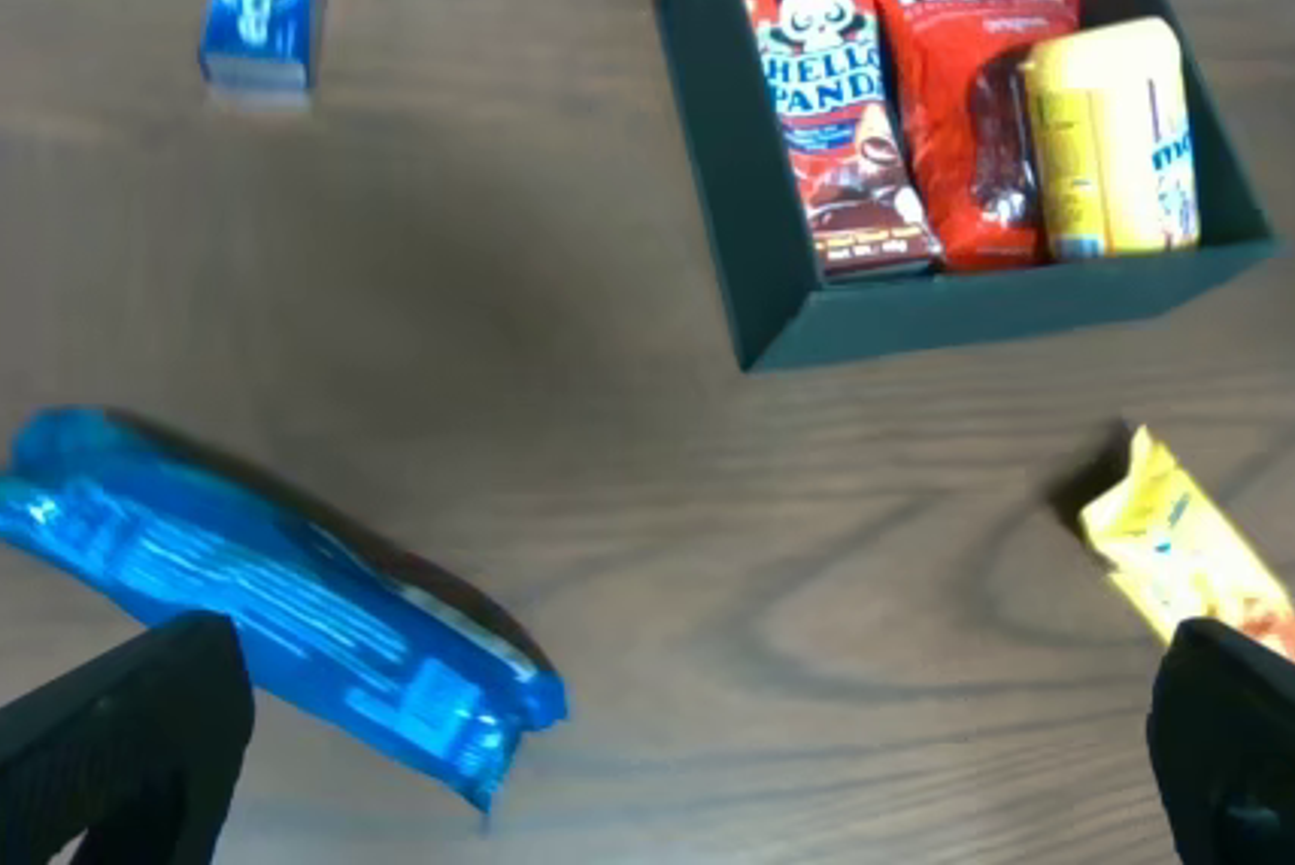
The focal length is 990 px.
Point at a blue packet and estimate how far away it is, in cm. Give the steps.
Location: (365, 651)
Edges: (12, 457), (519, 731)
Size in pixels = √((519 - 12)² + (731 - 457)²) = 576 px
Real size ≈ 17.4 cm
Distance from the camera = focal length · real size / size in pixels = 990 · 17.4 / 576 = 29.9 cm
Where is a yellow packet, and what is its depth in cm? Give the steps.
Location: (1187, 572)
Edges: (1147, 621), (1241, 540)
Size in pixels = √((1241 - 1147)² + (621 - 540)²) = 124 px
Real size ≈ 5.0 cm
Distance from the camera = focal length · real size / size in pixels = 990 · 5.0 / 124 = 39.9 cm
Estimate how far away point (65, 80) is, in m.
0.364
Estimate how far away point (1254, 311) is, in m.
0.462
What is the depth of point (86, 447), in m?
0.295
